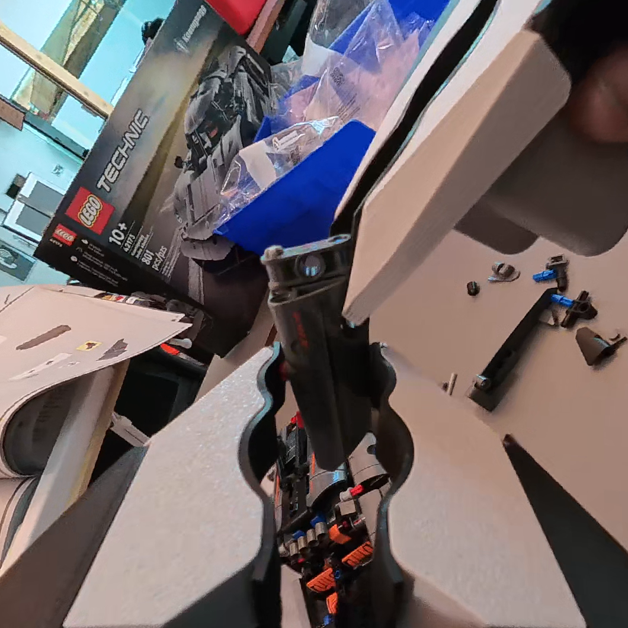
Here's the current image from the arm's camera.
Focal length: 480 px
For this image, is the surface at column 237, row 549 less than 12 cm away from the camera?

yes

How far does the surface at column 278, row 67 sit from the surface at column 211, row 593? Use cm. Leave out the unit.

69.3

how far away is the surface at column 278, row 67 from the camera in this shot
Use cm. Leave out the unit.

66.9

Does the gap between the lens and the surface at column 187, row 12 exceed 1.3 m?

no

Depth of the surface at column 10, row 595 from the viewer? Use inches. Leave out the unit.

2.4

